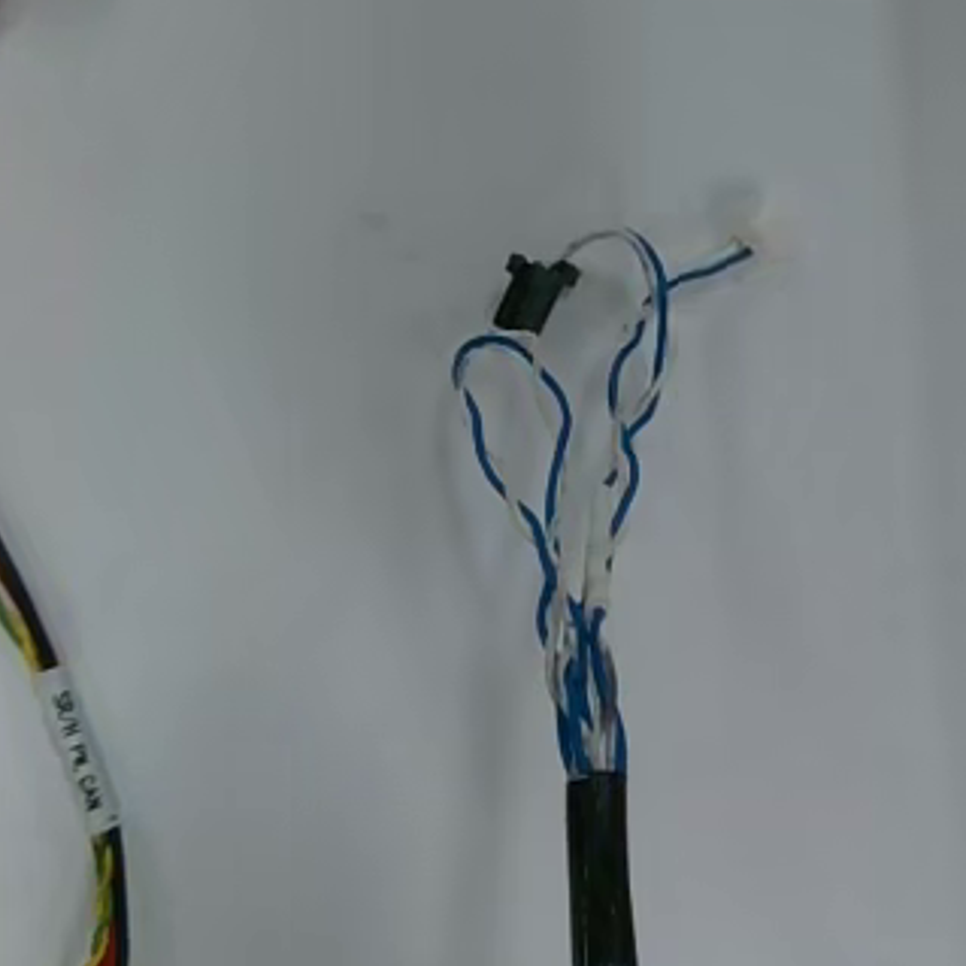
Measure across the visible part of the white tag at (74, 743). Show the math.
Actual size ≈ 2.4 cm
Endpoints: (49, 674), (106, 831)
Size in pixels = √((106 - 49)² + (831 - 674)²) = 167 px
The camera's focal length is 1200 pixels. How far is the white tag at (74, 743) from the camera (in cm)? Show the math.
Distance from the camera = focal length · actual size / size in pixels = 1200 · 2.4 / 167 = 17.2 cm
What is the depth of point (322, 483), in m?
0.165
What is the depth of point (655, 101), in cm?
16.2
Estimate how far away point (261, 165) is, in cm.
15.8
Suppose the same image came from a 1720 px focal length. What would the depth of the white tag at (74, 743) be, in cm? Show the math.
Distance from the camera = focal length · actual size / size in pixels = 1720 · 2.4 / 167 = 24.7 cm
